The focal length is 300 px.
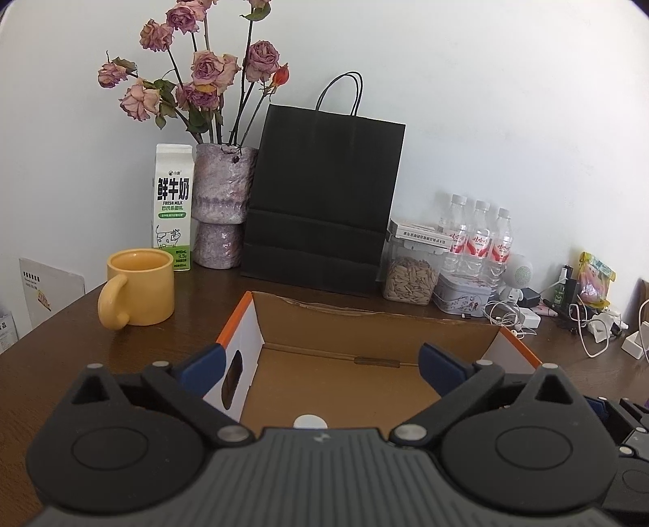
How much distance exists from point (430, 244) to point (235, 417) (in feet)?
1.34

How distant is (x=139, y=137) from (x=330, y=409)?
708 mm

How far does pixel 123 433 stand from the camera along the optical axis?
5.0 cm

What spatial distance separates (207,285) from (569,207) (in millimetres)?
872

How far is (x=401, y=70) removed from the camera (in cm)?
52.4

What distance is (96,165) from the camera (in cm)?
59.7

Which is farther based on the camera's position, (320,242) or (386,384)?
(320,242)

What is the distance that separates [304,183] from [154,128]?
40.9cm

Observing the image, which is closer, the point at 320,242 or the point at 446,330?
the point at 446,330

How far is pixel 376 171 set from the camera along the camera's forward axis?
1.623ft

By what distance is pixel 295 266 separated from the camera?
1.798 ft

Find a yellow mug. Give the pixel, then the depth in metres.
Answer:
(140, 287), 0.313 metres

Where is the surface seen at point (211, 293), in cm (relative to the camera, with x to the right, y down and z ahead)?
(-17.8, 3.6, 46.0)

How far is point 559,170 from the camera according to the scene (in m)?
0.56

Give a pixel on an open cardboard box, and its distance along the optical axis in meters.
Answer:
(365, 324), 0.337 meters

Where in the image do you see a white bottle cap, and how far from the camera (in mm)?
(310, 422), 233 mm

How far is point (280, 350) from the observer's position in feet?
1.13

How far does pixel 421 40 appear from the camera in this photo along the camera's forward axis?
495 mm

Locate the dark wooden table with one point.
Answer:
(56,345)

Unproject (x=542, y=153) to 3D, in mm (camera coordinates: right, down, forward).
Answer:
(535, -288, 554)

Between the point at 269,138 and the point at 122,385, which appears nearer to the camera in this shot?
the point at 122,385
